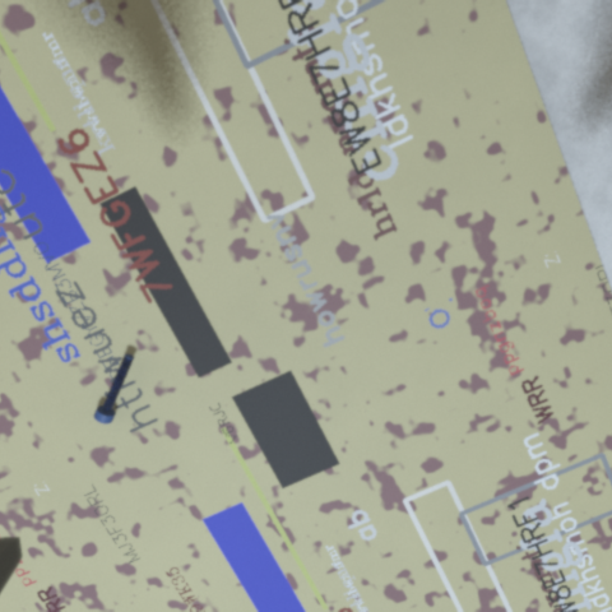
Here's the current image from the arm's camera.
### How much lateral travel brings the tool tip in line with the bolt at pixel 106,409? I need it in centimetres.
7.0 cm left.

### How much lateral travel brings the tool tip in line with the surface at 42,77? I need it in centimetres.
7.9 cm left.

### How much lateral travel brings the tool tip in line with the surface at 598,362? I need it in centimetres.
7.8 cm right.

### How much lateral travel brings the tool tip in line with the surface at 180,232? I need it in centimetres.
4.5 cm left.

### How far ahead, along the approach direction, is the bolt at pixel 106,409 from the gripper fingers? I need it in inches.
Approximately 3.7 in.

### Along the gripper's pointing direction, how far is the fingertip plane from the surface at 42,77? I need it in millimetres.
Approximately 98 mm.

